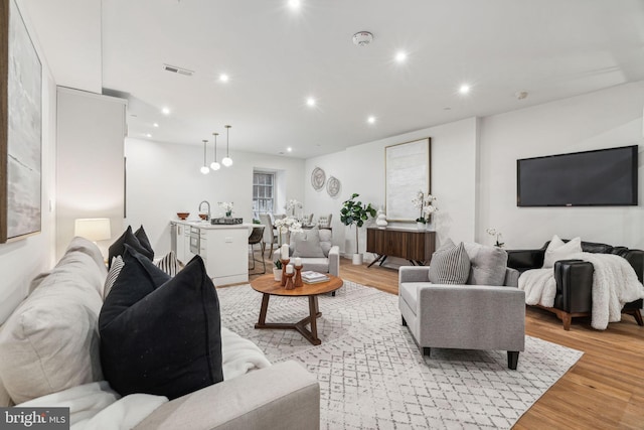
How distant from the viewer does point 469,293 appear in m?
2.18

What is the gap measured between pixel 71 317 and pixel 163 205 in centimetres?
628

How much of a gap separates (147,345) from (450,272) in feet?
7.60

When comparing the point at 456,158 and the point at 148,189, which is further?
the point at 148,189

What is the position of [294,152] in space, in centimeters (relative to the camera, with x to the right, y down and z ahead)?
(-71, -161, 772)

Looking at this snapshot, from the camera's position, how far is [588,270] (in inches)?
112

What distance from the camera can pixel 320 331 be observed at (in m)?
2.86

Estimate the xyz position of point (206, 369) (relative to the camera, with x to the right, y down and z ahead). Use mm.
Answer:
(-349, 466, 907)

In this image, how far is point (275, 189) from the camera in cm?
853

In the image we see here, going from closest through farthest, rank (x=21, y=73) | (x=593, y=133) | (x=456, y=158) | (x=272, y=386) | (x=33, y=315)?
(x=33, y=315), (x=272, y=386), (x=21, y=73), (x=593, y=133), (x=456, y=158)

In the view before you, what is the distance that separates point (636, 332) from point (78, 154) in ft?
19.9

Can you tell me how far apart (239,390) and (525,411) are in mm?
1779

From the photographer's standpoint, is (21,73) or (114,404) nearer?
(114,404)

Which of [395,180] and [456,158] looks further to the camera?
[395,180]

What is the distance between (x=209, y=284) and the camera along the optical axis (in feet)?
3.03

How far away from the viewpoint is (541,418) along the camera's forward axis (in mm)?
1697

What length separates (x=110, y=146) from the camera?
3.54 m

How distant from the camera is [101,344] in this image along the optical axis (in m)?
0.92

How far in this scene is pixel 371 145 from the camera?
6.43 m

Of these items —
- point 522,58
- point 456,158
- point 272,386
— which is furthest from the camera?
point 456,158

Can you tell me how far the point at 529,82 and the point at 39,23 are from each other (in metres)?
4.47

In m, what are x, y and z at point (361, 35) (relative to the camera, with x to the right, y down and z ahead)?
(0.32, -1.45, 2.43)

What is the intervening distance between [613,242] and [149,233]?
7.56 meters
